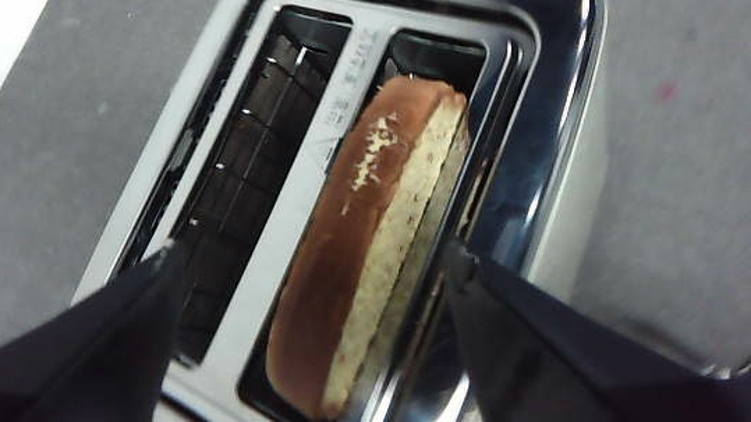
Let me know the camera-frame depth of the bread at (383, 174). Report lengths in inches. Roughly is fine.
Roughly 6 in.
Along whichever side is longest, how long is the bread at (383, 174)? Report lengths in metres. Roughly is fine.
Roughly 0.10 m.
